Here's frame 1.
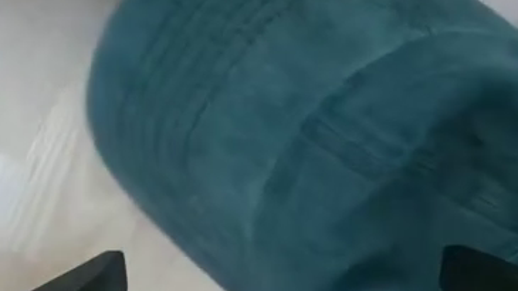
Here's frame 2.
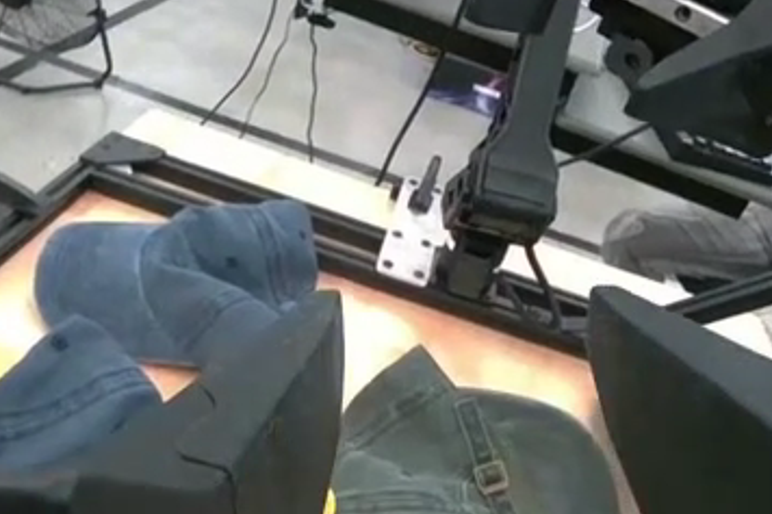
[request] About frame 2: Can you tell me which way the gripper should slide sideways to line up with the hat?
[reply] Left.
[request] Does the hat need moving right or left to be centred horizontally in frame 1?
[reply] Left.
